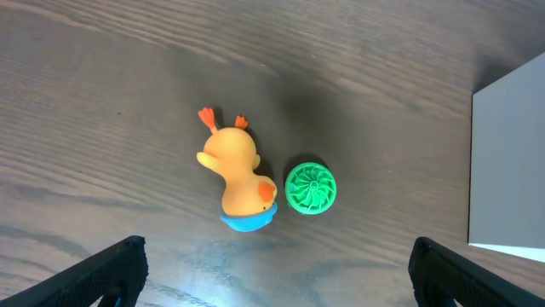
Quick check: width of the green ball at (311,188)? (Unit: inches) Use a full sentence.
To grasp the green ball at (311,188), the gripper must open about 2.0in.

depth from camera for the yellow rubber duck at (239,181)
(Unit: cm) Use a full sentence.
Looking through the camera, the yellow rubber duck at (239,181) is about 25.1cm away.

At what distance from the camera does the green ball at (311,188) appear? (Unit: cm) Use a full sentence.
The green ball at (311,188) has a depth from the camera of 27.1cm.

